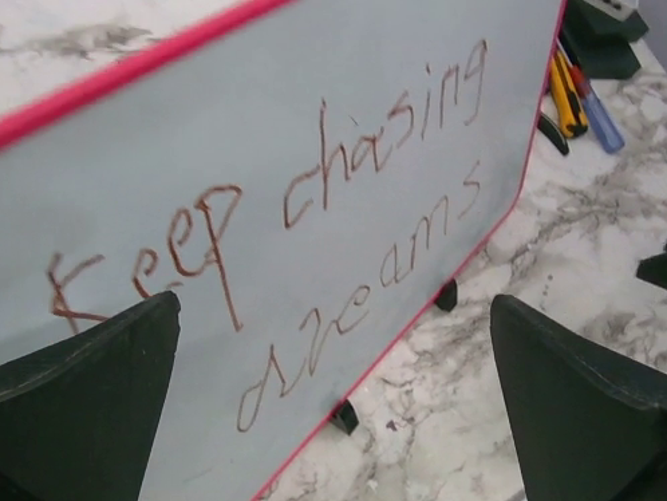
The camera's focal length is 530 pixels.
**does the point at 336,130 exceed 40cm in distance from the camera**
No

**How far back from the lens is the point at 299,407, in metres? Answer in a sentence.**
The distance between the lens and the point at 299,407 is 0.341m.

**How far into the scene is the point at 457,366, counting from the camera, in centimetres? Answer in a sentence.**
The estimated depth of the point at 457,366 from the camera is 45.3cm.

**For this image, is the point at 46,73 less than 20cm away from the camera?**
No

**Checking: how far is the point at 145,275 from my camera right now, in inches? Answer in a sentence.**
The point at 145,275 lies at roughly 7.6in from the camera.

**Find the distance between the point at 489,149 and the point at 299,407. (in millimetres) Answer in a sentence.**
Measured point to point, the point at 489,149 and the point at 299,407 are 231mm apart.

